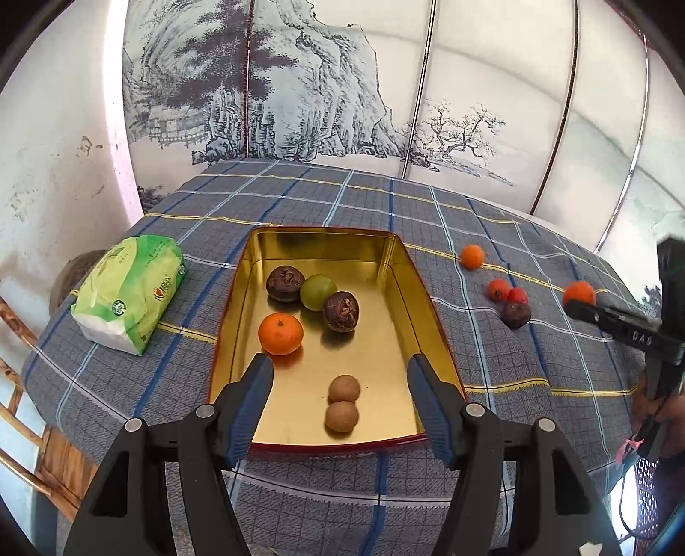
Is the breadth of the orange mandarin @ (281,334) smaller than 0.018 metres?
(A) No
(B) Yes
(A) No
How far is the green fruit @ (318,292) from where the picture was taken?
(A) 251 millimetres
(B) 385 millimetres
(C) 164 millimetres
(A) 251 millimetres
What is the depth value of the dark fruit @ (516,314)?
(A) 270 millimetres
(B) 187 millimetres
(A) 270 millimetres
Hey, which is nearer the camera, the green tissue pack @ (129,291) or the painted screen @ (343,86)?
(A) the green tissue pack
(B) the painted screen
(A) the green tissue pack
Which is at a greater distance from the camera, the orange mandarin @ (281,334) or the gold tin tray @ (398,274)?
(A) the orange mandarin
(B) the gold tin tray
(B) the gold tin tray
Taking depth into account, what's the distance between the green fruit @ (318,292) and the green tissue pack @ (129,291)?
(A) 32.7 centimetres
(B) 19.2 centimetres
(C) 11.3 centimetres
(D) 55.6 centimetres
(B) 19.2 centimetres
